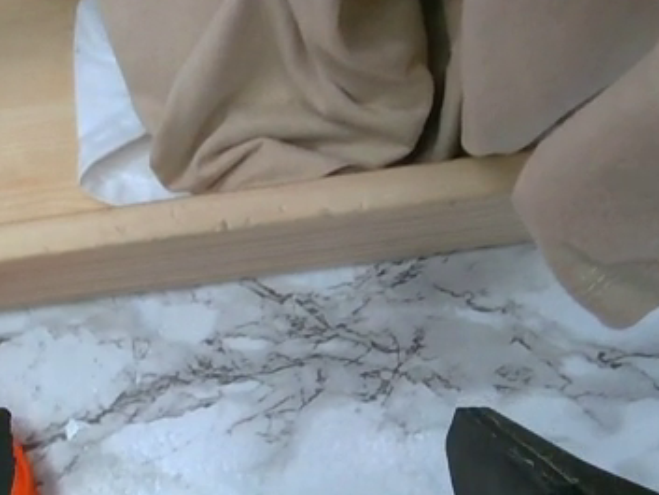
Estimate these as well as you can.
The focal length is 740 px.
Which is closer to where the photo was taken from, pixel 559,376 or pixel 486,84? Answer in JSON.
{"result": "pixel 486,84"}
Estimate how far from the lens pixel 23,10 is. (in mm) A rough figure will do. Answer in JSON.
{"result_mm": 358}
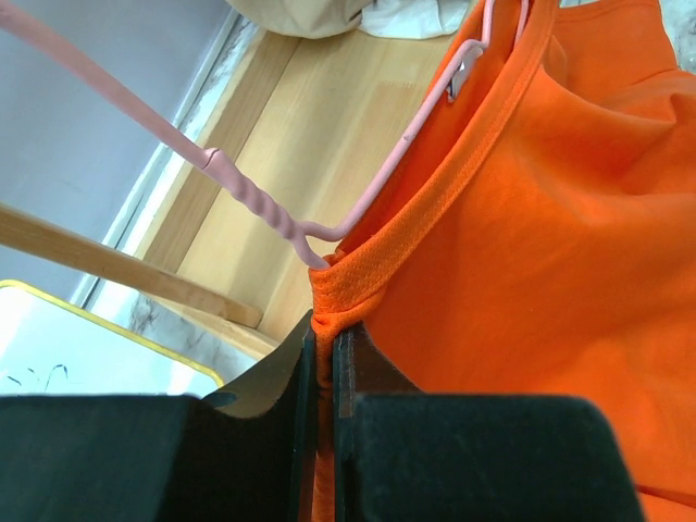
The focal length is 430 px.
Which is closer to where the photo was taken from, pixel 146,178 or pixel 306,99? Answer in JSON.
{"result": "pixel 306,99"}
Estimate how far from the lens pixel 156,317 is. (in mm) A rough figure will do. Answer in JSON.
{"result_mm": 454}
